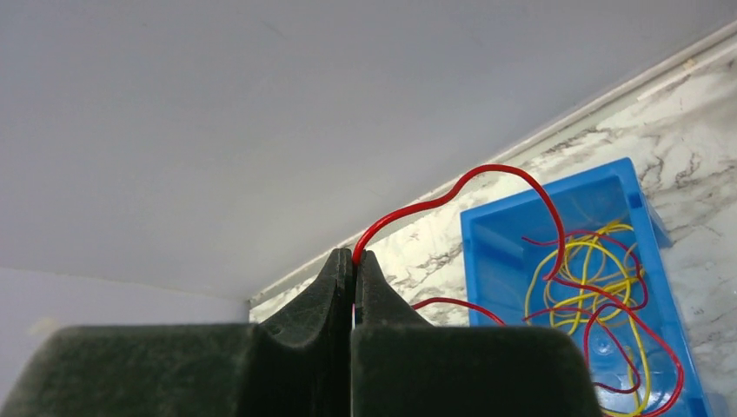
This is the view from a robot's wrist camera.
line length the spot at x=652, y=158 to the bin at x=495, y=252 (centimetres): 18.1
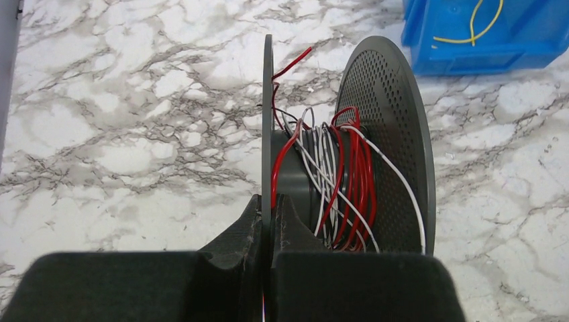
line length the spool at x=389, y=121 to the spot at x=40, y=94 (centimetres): 53.2
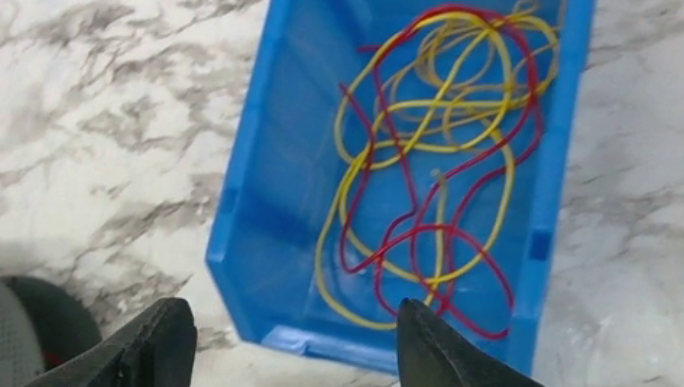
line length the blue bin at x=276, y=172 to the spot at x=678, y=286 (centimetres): 21.9
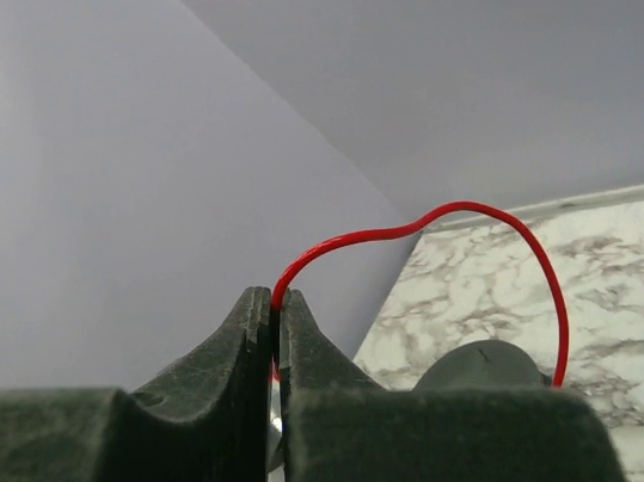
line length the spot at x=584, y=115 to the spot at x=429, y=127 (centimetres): 24.8
